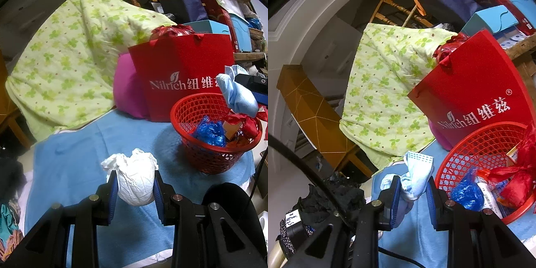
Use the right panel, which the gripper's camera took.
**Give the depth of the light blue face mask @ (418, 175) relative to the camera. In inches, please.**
4 in

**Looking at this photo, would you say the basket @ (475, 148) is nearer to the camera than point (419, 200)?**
yes

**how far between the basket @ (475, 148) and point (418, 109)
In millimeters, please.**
892 mm

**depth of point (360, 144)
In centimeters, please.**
139 cm

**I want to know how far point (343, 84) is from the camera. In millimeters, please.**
3510 mm

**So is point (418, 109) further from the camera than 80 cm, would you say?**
yes

